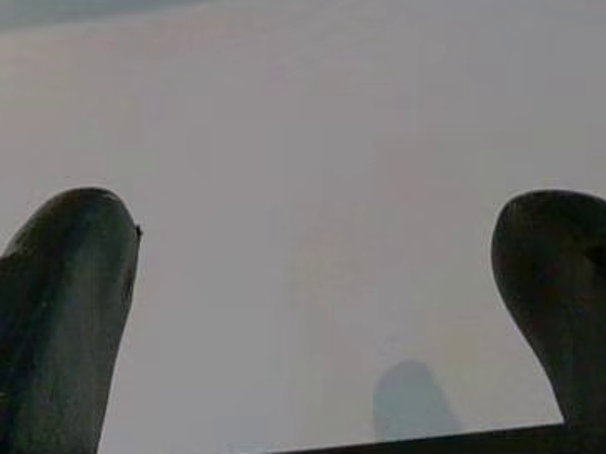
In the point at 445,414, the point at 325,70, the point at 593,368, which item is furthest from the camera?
the point at 325,70

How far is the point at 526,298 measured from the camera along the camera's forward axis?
96 mm

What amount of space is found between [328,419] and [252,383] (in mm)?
22

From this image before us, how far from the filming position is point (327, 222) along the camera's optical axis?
0.716 ft

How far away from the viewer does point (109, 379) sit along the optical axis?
0.298 ft

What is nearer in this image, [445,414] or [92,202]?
[92,202]

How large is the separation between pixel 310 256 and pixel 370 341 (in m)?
0.036

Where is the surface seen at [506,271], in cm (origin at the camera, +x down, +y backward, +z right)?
(0.7, -10.4, 3.0)

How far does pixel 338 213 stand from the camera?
220 millimetres

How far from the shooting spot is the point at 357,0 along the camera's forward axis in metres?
0.339

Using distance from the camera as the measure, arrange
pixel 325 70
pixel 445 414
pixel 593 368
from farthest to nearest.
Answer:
pixel 325 70
pixel 445 414
pixel 593 368

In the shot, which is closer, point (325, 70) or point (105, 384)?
point (105, 384)

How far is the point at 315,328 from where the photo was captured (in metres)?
0.189

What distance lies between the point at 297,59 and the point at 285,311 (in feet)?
0.479

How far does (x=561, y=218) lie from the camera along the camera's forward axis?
0.089 meters

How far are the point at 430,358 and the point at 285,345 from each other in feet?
0.125

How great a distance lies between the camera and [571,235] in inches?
3.34

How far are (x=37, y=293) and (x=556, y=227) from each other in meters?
0.063

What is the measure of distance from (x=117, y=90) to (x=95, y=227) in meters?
0.233

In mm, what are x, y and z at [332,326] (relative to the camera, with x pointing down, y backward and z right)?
(27, -189, 8)

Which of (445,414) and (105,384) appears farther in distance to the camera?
(445,414)

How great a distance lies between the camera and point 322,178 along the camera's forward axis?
23.4 cm

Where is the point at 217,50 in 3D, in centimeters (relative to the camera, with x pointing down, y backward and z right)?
(-8.5, -31.7, -4.1)
